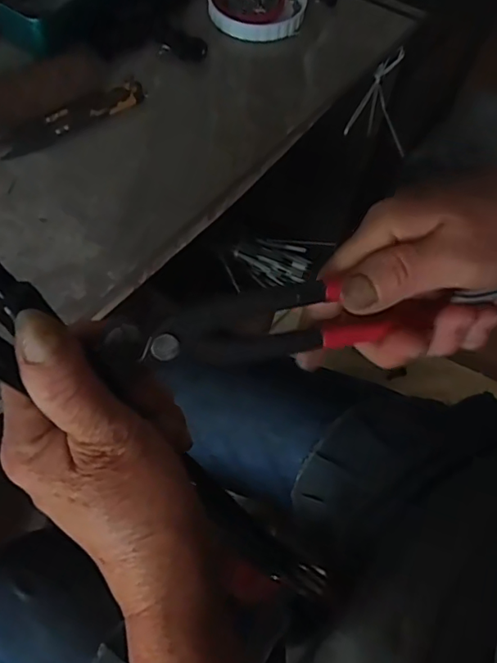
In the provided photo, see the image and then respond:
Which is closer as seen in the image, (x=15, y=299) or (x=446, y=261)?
(x=15, y=299)

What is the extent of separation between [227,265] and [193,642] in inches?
41.49

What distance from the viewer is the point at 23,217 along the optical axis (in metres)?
0.369

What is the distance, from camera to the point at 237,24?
1.523 feet

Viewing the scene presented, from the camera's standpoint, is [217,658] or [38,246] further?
[38,246]

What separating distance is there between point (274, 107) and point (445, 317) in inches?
9.60

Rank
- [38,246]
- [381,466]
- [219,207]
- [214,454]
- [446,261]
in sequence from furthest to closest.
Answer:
[214,454]
[381,466]
[219,207]
[38,246]
[446,261]

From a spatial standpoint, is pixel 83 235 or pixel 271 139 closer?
pixel 83 235

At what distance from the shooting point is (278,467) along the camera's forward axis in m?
0.491

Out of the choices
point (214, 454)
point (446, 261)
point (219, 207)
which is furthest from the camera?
point (214, 454)

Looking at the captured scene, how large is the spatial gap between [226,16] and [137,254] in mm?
260

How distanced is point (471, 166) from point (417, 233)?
0.811 meters

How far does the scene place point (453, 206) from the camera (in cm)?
103.7

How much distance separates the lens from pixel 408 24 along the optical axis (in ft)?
1.634

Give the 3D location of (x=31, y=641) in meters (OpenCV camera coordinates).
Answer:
(-0.158, 0.224, 0.417)

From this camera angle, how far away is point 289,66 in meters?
0.465

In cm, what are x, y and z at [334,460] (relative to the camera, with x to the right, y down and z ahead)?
(7.2, 10.7, 46.7)

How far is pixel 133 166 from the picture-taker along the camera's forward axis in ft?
1.265

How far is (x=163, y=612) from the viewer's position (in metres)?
0.215

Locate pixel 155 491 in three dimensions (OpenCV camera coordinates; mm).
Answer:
(-36, 62, 218)

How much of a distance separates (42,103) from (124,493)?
0.327m

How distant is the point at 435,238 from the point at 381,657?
0.250 m

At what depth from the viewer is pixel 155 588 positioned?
0.707 feet
